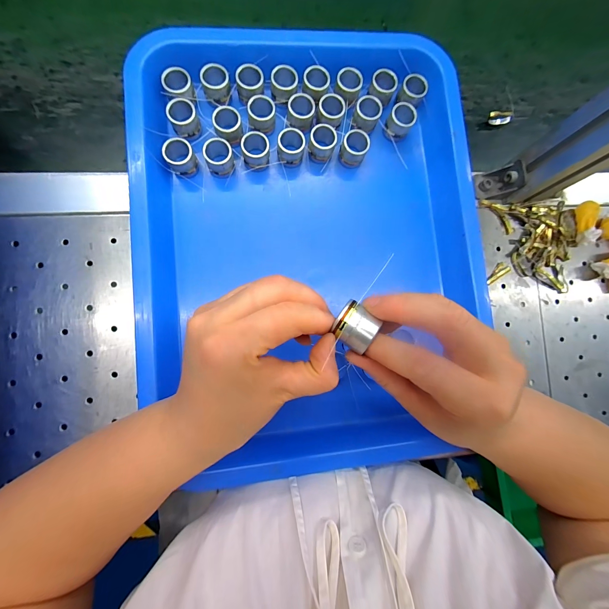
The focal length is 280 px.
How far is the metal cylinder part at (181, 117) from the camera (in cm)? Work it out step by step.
Edges: (183, 98), (183, 137)
Actual size: about 3.5 cm
Apparent size = 137 - 98 = 39 px
Distance from the camera = focal length * actual size / apparent size = 280 * 3.5 / 39 = 25.1 cm
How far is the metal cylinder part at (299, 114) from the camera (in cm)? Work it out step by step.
Edges: (302, 92), (302, 131)
Actual size: about 3.6 cm
Apparent size = 131 - 92 = 39 px
Distance from the camera = focal length * actual size / apparent size = 280 * 3.6 / 39 = 25.8 cm
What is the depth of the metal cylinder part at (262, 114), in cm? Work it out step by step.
Edges: (262, 94), (262, 132)
Actual size: about 3.5 cm
Apparent size = 132 - 94 = 38 px
Distance from the camera = focal length * actual size / apparent size = 280 * 3.5 / 38 = 25.8 cm
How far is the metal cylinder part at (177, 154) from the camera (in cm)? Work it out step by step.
Edges: (179, 137), (179, 175)
Actual size: about 3.3 cm
Apparent size = 175 - 137 = 38 px
Distance from the camera = focal length * actual size / apparent size = 280 * 3.3 / 38 = 24.3 cm
